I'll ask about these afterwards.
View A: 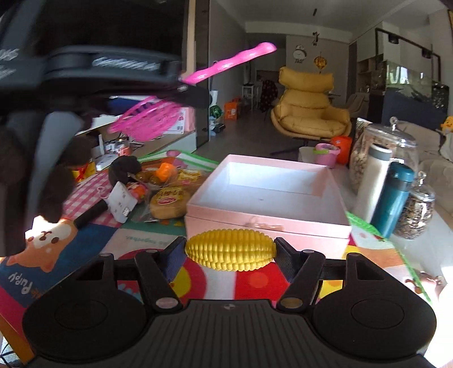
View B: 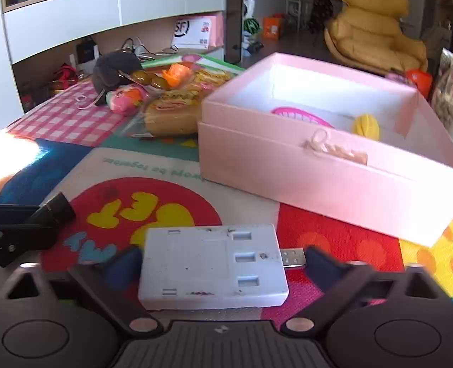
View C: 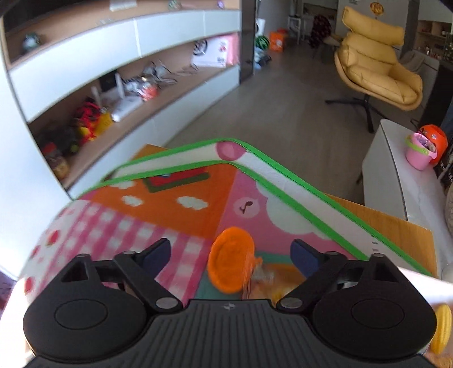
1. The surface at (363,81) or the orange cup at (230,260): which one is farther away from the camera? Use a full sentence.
Seen from the camera, of the surface at (363,81) and the orange cup at (230,260) the further one is the surface at (363,81).
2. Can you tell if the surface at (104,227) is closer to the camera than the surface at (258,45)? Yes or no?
Yes
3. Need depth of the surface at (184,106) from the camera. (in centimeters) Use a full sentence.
From the viewpoint of this photo, the surface at (184,106) is 120.8cm away.
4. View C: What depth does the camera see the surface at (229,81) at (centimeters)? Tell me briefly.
From the lens, the surface at (229,81) is about 160.7cm away.
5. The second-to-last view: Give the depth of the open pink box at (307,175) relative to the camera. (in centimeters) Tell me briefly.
The open pink box at (307,175) sits 17.0cm from the camera.
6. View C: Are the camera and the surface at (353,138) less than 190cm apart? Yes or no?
Yes
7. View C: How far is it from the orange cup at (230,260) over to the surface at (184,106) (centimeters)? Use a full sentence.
The distance of the orange cup at (230,260) from the surface at (184,106) is about 121.1cm.
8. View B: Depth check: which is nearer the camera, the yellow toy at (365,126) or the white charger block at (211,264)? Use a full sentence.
Comparing the yellow toy at (365,126) with the white charger block at (211,264), the nearer to the camera is the white charger block.
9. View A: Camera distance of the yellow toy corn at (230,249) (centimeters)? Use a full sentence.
Seen from the camera, the yellow toy corn at (230,249) lies at a depth of 11.4cm.
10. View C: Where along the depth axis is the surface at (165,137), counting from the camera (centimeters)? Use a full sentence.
The surface at (165,137) has a depth from the camera of 115.3cm.
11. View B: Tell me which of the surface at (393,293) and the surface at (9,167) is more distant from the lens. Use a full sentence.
Of the surface at (393,293) and the surface at (9,167), the camera is farther from the surface at (9,167).
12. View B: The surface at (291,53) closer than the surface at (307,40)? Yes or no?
Yes
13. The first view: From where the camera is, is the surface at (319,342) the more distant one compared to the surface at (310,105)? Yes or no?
No
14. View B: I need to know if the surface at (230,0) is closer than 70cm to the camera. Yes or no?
No
